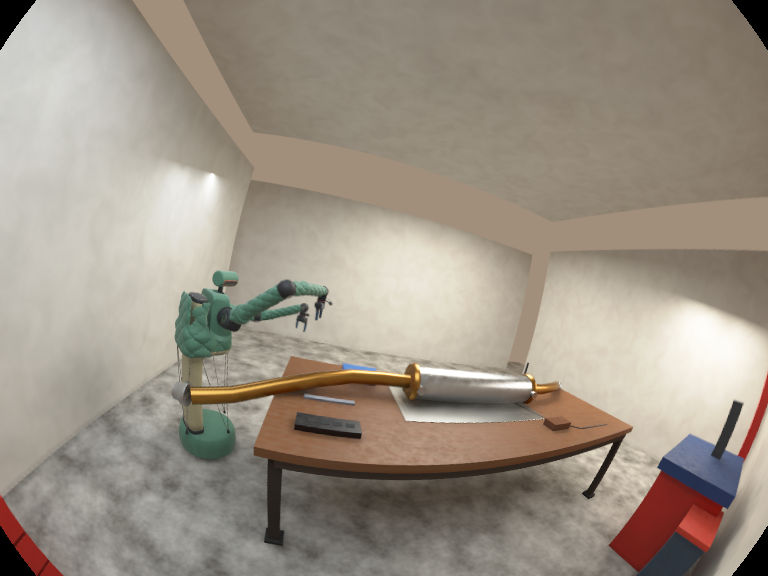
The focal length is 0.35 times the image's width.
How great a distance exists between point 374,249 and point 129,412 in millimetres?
5373

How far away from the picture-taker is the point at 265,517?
1.262 metres

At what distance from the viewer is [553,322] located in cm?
536.0

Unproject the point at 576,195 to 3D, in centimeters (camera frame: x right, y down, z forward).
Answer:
(381.4, -183.3, 423.6)

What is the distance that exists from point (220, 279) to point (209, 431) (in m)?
1.275

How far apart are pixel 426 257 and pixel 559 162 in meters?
3.629

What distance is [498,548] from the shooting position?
4.016 ft

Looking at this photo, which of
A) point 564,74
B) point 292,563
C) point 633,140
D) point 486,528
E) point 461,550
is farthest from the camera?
point 633,140

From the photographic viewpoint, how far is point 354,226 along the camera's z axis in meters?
5.903

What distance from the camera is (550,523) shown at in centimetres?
141.5

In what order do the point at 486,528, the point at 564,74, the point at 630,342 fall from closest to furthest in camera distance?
the point at 486,528 < the point at 564,74 < the point at 630,342

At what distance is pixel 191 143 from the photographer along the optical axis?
223.3 centimetres

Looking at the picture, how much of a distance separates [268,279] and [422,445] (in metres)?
5.221

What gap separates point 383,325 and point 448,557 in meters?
5.150

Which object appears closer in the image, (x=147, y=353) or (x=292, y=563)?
(x=292, y=563)

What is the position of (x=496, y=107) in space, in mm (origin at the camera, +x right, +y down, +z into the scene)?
(1434, -2301, 2731)

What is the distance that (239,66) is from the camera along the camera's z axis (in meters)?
2.485

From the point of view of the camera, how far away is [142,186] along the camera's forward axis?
167.3cm

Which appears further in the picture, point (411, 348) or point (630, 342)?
point (411, 348)

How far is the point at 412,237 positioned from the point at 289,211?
285.0 cm

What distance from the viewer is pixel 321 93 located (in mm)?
3195

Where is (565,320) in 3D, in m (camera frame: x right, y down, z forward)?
(3.966, 0.710, 5.006)

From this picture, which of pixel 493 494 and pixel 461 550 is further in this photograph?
pixel 493 494
